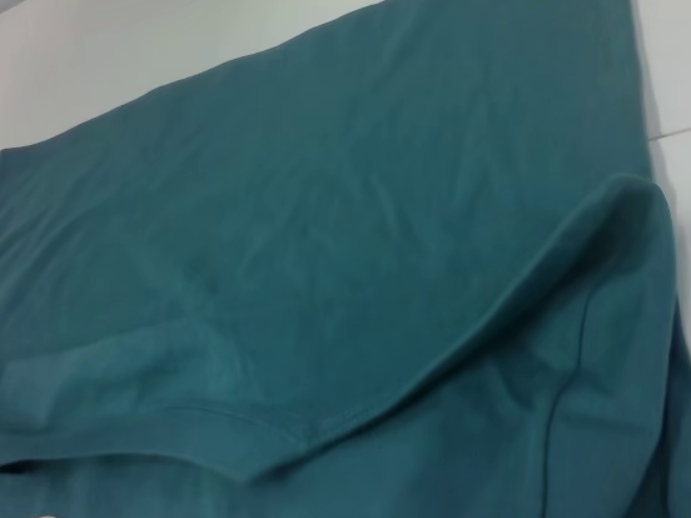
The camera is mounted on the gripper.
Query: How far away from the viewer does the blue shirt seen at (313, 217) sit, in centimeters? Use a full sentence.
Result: The z-distance from the camera to the blue shirt seen at (313, 217) is 41.5 cm.
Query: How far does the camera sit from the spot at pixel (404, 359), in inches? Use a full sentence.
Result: In camera coordinates, the spot at pixel (404, 359) has a depth of 12.5 in.
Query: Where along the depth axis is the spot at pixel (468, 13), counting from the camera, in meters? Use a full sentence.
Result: In camera coordinates, the spot at pixel (468, 13) has a depth of 0.467 m.
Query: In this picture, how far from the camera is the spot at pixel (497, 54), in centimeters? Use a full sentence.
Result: The depth of the spot at pixel (497, 54) is 42.7 cm.
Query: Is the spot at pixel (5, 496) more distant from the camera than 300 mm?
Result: yes
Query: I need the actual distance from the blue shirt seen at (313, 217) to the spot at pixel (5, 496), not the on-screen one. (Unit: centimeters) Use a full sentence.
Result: In the real scene, the blue shirt seen at (313, 217) and the spot at pixel (5, 496) are separated by 21.5 cm, point to point.
